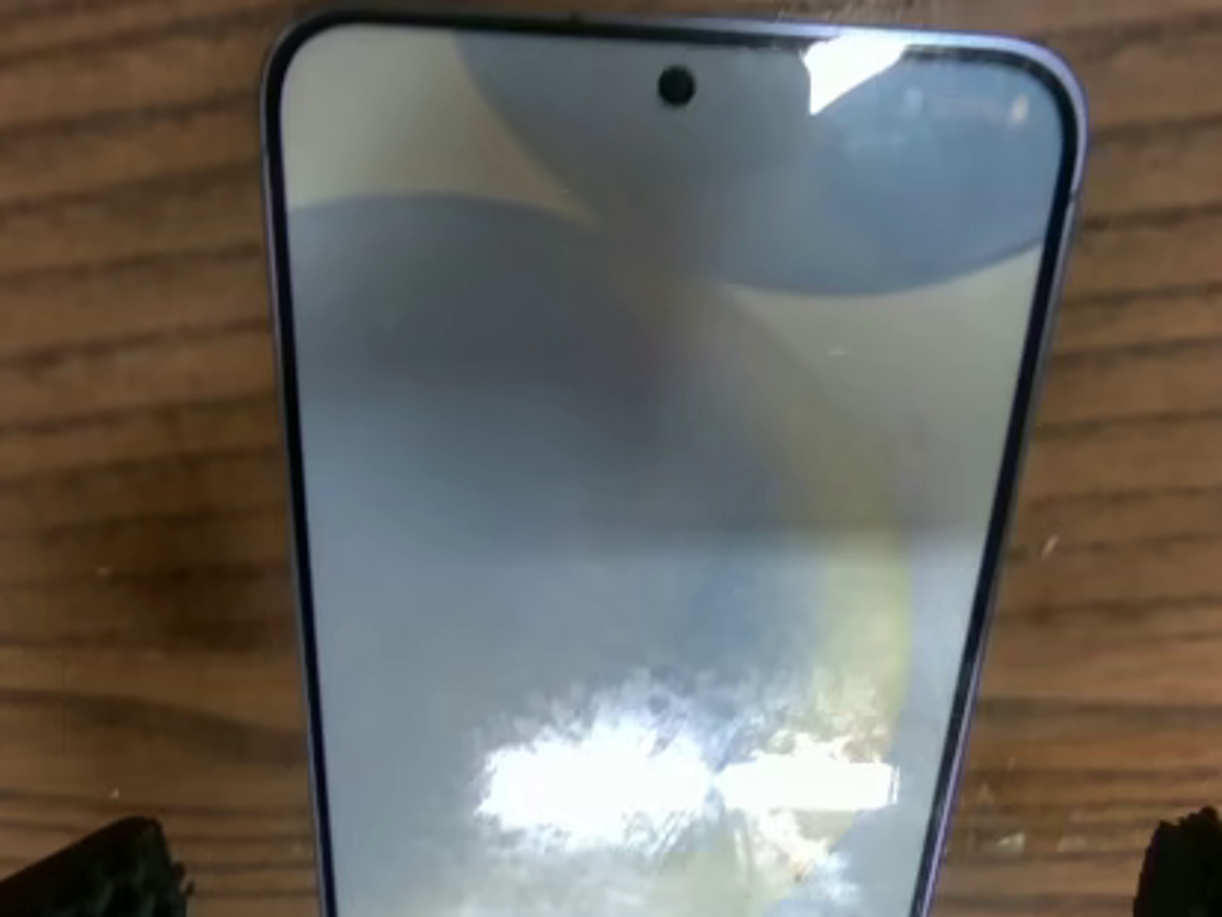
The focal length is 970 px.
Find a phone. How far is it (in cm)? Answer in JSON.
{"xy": [670, 246], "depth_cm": 9.1}
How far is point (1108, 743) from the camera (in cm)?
12.1
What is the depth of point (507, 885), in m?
0.118
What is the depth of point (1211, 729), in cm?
12.1
